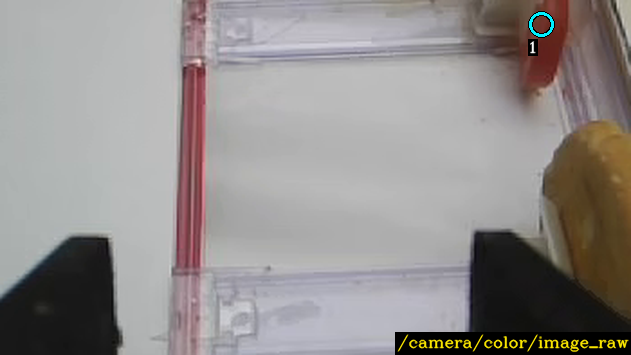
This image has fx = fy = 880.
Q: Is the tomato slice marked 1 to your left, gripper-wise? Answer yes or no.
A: no
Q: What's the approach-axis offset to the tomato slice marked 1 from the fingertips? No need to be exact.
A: 231 mm
